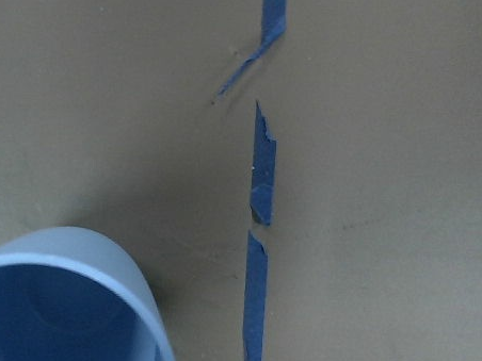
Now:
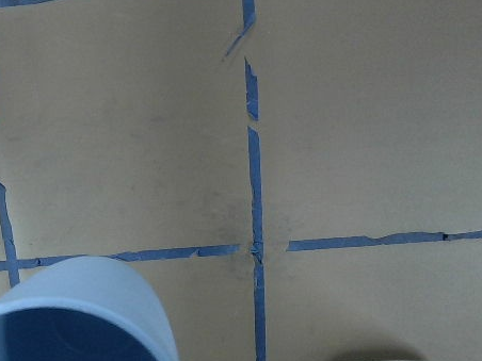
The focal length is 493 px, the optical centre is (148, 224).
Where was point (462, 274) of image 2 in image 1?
out of view
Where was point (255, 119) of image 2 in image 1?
[264, 222]
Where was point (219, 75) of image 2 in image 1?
[203, 129]
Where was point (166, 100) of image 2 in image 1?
[96, 165]
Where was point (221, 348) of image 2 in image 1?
out of view
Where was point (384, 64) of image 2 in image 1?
out of view
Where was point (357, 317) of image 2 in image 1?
out of view
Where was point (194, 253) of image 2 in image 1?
out of view
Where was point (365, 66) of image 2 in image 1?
out of view
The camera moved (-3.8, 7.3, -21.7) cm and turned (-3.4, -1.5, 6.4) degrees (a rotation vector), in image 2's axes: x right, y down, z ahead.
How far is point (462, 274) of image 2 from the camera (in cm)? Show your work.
Match in image 1: out of view, so can't triangulate
Depth: about 46.6 cm
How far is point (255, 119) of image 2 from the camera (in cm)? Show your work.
Match in image 1: (264, 222)
Lens distortion: small
With the camera's turn undone = (264, 222) rotated by (3.4, 1.5, -6.4) degrees = (275, 179)
Disparity in y = 179 - 119 = 60 px
Pixels from centre = 179 - 224 = -45 px
Depth = (focal length * move down - pixels from centre * move ahead) / disparity = (493 * 7.3 - (-45) * (-21.7)) / 60 = (3598.9 - 976.5) / 60 = 2622.4 / 60 = 43.7 cm
